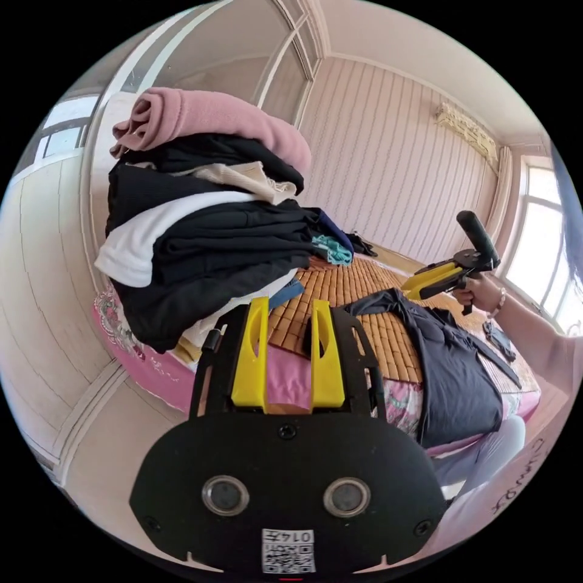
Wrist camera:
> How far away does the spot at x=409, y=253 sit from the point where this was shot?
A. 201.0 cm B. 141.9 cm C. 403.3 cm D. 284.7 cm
A
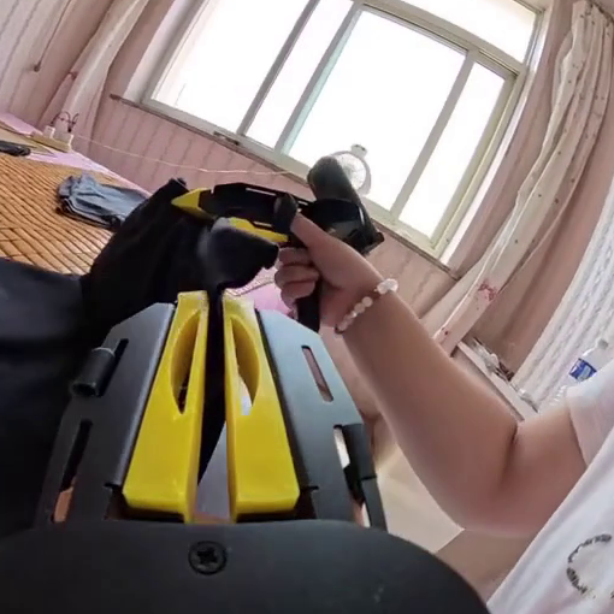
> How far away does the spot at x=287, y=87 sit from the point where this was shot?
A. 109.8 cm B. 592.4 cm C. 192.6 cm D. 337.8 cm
C
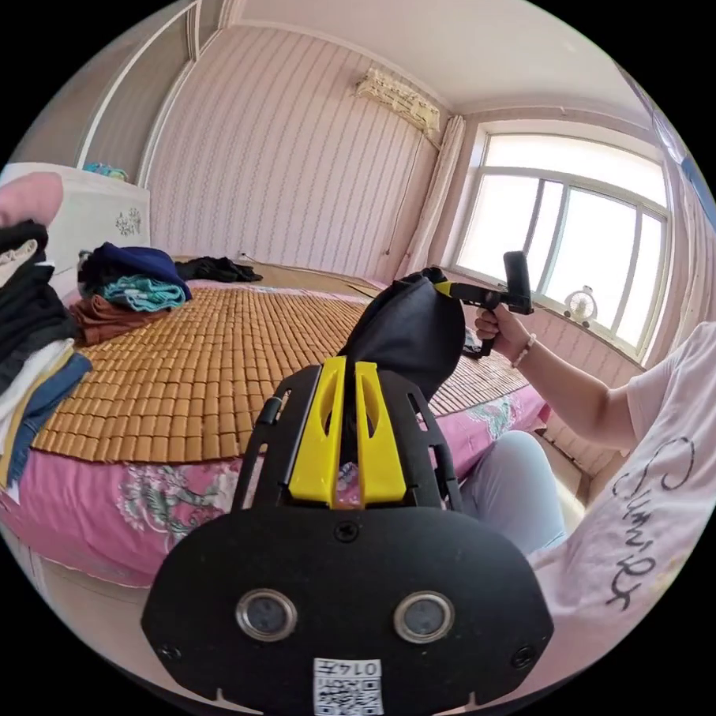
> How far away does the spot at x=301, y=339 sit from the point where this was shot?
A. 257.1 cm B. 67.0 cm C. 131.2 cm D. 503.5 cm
B
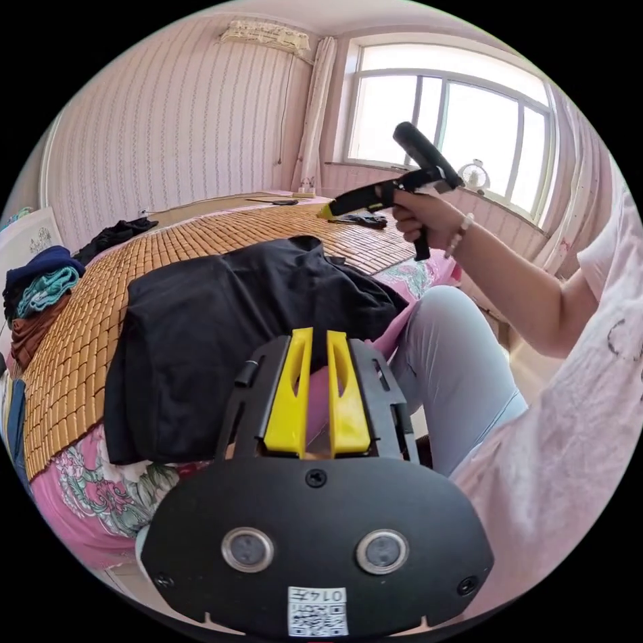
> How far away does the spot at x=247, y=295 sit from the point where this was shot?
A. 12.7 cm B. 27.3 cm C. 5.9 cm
B
